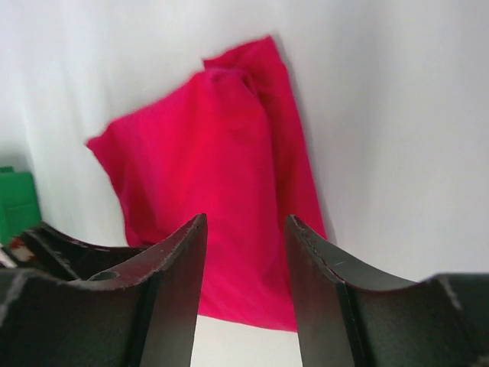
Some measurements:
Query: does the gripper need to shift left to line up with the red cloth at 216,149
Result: yep
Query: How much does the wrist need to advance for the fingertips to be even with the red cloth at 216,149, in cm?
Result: Looks like 7.5cm.
